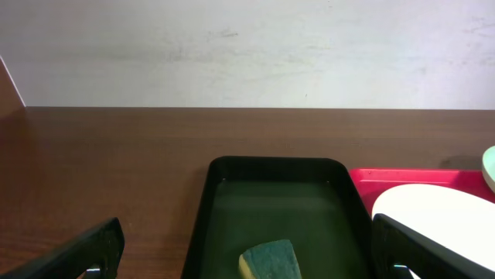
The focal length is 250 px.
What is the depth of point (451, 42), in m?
0.550
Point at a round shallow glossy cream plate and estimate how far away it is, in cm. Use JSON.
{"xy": [445, 213], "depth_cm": 32.0}
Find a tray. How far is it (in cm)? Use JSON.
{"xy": [375, 180], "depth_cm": 37.9}
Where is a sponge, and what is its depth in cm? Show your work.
Pixel: (267, 260)
Edges: (239, 259), (295, 259)
Apparent size = 295 − 239 = 56 px
Real size ≈ 5.3 cm
Depth = focal length × real size ÷ apparent size = 250 × 5.3 ÷ 56 = 23.7 cm
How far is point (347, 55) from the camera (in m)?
0.567
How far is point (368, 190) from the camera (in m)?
0.361
